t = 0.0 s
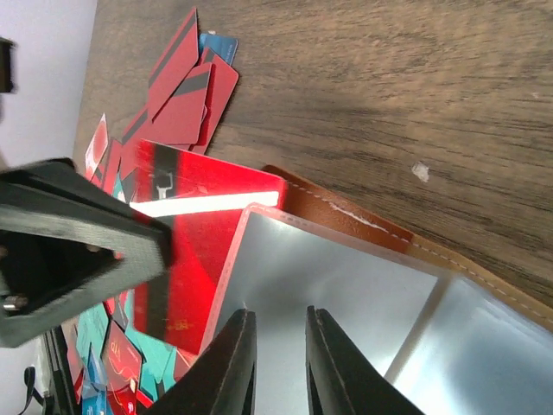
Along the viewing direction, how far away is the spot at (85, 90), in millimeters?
520 mm.
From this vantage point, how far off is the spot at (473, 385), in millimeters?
92 mm.
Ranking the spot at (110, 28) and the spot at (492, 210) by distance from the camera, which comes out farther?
The spot at (110, 28).
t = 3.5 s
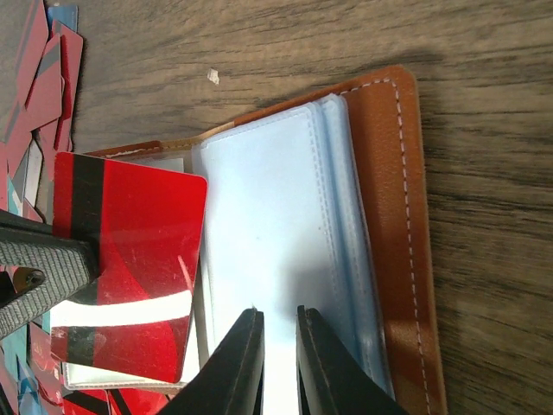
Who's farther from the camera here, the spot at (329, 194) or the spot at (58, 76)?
The spot at (58, 76).
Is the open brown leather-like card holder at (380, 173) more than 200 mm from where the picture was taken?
Nope.
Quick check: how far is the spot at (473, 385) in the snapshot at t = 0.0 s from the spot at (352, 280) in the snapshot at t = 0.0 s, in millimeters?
44 mm.
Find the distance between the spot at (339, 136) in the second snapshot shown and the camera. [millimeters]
80 mm.
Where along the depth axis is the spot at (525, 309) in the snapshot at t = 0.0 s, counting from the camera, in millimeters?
87 mm.
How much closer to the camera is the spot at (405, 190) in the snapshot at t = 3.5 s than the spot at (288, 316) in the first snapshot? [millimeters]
20 mm.
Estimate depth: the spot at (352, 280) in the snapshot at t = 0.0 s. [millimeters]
95 mm.
